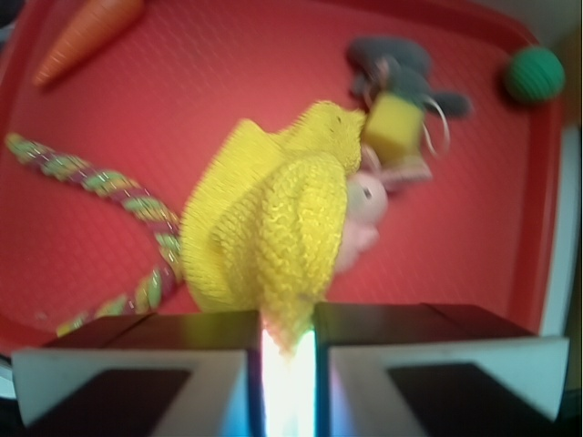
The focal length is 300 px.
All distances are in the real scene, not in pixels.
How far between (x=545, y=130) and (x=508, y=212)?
66mm

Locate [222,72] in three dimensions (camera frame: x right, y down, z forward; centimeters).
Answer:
(-3.7, -10.2, 20.0)

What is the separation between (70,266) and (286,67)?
19.7 cm

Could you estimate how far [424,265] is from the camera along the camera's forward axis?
0.652 ft

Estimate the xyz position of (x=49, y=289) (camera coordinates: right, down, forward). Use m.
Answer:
(-0.153, 0.045, 0.192)

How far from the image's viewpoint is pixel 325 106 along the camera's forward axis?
0.190 meters

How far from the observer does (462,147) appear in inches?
7.99

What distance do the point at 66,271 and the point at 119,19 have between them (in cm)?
17.3

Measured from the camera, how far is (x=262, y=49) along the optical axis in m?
0.202

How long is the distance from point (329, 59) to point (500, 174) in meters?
0.145

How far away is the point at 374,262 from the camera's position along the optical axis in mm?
197

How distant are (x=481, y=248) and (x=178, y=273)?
0.203 meters

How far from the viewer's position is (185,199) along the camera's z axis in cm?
19.4

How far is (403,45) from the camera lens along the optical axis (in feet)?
0.622

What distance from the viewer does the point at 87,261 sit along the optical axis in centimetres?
19.3

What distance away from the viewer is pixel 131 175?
0.194m

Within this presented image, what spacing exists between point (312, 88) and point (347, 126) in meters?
0.040

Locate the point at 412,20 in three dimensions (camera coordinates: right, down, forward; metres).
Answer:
(0.097, -0.146, 0.204)
